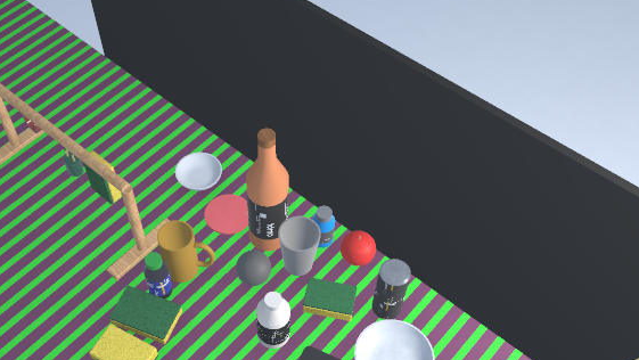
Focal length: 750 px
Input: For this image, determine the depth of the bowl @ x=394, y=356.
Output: about 4.4 ft
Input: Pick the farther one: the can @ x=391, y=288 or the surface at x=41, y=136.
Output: the surface at x=41, y=136
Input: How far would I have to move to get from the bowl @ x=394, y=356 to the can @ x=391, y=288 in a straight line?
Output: about 0.4 ft
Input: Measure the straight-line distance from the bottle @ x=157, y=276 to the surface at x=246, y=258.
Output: about 0.5 ft
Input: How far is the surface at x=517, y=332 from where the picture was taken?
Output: about 6.3 ft
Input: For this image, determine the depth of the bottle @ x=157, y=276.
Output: about 4.3 ft
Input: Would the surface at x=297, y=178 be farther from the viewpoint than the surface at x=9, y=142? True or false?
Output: true
